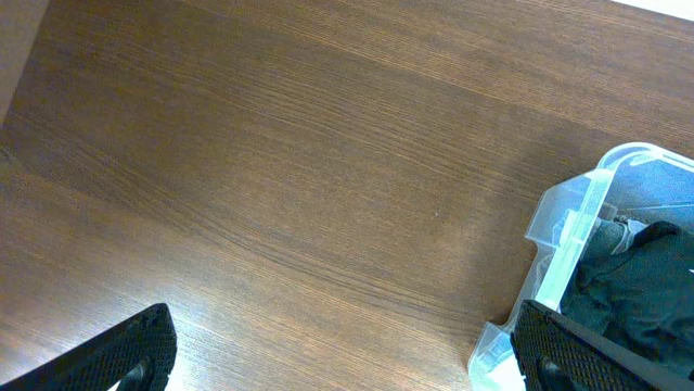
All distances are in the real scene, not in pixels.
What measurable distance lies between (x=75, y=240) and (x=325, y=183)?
0.339 m

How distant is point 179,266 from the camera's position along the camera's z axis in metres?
0.438

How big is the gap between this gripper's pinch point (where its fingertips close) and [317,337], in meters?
0.348

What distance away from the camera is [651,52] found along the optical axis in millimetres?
398

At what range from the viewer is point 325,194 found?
42.6cm

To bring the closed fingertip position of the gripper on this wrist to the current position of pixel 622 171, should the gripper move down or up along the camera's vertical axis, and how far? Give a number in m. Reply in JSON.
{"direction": "up", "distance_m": 0.056}

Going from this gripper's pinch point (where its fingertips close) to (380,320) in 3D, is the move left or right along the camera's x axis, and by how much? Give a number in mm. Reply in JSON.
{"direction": "right", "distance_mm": 37}

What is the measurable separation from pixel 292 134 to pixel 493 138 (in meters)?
0.241

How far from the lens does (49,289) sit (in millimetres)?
454

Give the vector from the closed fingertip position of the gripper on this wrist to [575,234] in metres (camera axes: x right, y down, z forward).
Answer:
(0.174, -0.005, 0.171)

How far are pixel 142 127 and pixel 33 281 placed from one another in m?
0.248

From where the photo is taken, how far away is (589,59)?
15.94 inches

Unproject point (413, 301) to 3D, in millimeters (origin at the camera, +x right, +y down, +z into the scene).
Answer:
(75, 121, 407)

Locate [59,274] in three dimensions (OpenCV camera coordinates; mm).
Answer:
(-378, 101, 454)

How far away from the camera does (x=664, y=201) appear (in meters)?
0.322

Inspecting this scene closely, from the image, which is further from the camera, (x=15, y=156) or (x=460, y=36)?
(x=15, y=156)

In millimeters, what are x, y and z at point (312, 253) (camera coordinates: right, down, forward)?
(-43, 68, 423)

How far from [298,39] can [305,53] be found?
2.1 centimetres

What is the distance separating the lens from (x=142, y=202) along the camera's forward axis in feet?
1.474

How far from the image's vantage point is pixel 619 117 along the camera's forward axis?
1.304 ft

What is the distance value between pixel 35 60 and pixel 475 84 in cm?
58.8

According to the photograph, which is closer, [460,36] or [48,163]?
[460,36]

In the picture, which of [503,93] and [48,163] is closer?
[503,93]

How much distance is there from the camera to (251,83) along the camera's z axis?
44.6 centimetres

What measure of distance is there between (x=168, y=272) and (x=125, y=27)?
1.089 feet
